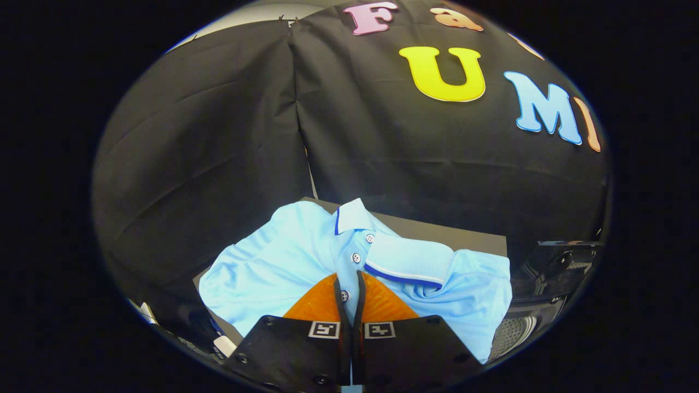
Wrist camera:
how far is it the dark grey table at pixel (464, 237) to the surface at (288, 165)
[millimetres]
A string stretched from the dark grey table at pixel (464, 237) to the surface at (288, 165) would measure 677mm.
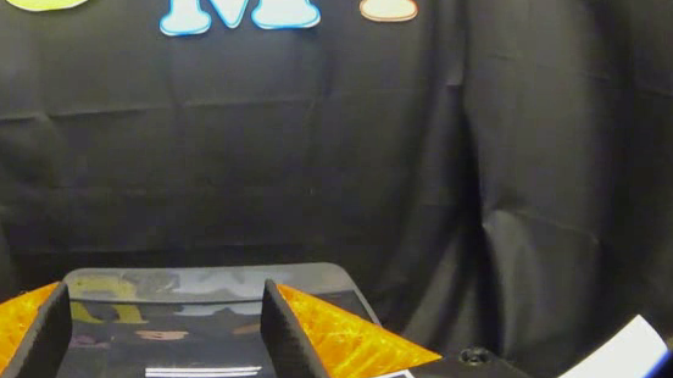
how far is it the surface at (135, 304) to the surface at (382, 303)
[millimetres]
A string stretched from the surface at (135, 304) to the surface at (382, 303) would measure 936mm.
